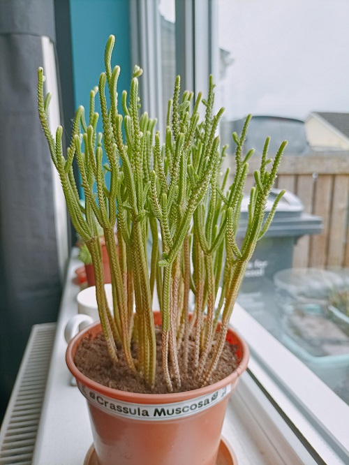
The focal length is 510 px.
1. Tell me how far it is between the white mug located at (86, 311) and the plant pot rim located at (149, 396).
about 31.8 cm
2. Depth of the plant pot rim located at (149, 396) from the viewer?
about 38.1 cm
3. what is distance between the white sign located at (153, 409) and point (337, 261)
about 43.8 cm
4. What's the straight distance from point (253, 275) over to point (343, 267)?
about 25.8 cm
